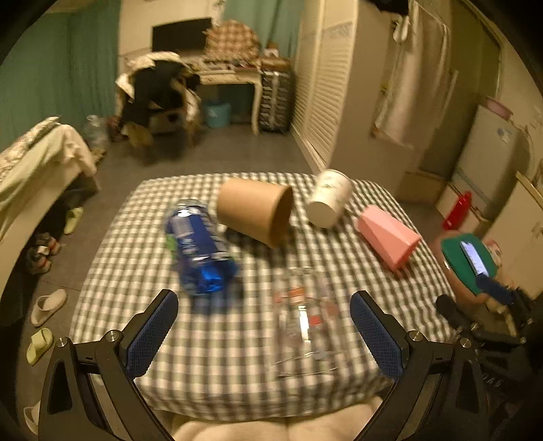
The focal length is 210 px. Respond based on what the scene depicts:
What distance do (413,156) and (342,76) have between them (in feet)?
2.375

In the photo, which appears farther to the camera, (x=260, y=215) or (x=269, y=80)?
(x=269, y=80)

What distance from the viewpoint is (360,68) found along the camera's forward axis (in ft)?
2.361

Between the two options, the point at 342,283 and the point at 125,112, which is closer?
the point at 342,283

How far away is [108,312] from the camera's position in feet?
0.631

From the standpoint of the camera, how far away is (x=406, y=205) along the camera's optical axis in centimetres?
134.1

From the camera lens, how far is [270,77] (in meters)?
1.611

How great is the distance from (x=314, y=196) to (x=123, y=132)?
2.542 m

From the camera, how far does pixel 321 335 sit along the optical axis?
7.98 inches

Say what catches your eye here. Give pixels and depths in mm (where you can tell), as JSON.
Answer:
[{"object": "clear glass", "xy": [305, 315]}, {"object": "checked table", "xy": [217, 339], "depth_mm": 194}, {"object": "white paper cup", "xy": [329, 200], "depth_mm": 292}, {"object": "brown paper cup", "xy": [255, 212], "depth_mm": 243}, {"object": "blue patterned cup", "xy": [199, 248], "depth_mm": 199}, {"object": "phone", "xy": [470, 261]}]

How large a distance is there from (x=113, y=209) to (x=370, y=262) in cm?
137.6

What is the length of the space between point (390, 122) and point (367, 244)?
3.383 ft

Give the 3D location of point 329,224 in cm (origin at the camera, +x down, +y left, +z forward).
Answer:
(-1.2, -9.9, 30.6)

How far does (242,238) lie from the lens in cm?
29.8

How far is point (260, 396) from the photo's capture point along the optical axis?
155 mm

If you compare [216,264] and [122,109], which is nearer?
[216,264]

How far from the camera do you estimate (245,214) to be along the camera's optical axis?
9.81 inches

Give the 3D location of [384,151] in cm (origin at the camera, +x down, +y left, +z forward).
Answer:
(-49.7, -73.8, 105.8)
